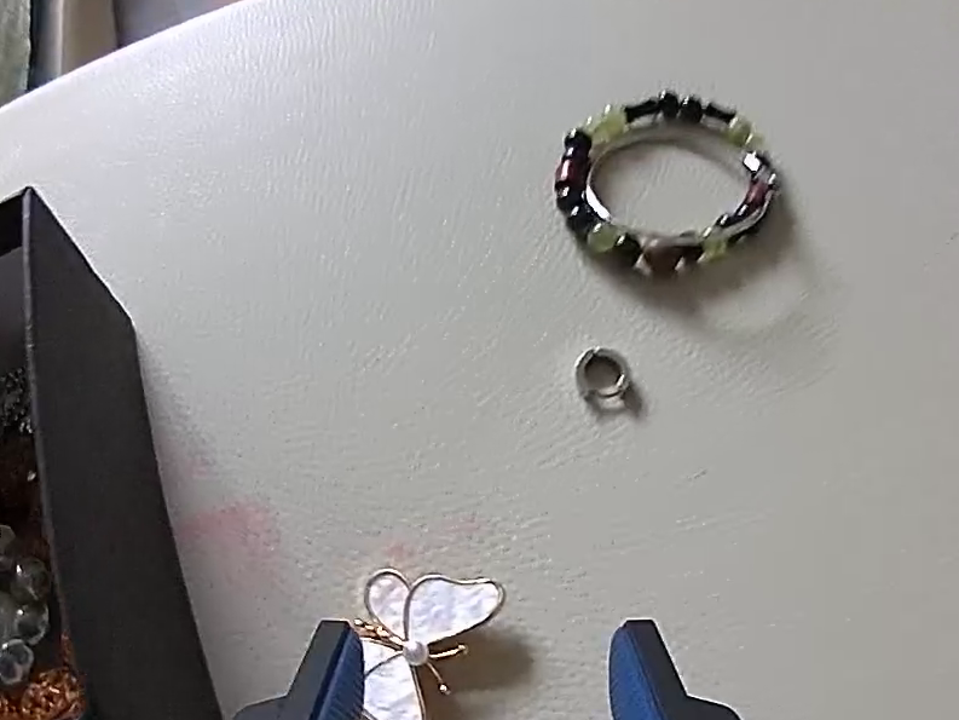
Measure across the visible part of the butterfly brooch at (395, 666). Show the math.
True size ≈ 3.4 cm
Edge pixels: (367, 719), (443, 577)
Size in pixels = sqrt((443 - 367)^2 + (719 - 577)^2) = 161 px
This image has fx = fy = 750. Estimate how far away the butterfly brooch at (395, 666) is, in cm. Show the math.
Distance = focal length * true size / size in pixels = 750 * 3.4 / 161 = 15.8 cm
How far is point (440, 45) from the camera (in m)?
0.218
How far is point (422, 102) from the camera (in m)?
0.208
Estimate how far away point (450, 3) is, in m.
0.227
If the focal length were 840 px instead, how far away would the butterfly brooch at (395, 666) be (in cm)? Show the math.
Distance = focal length * true size / size in pixels = 840 * 3.4 / 161 = 17.7 cm
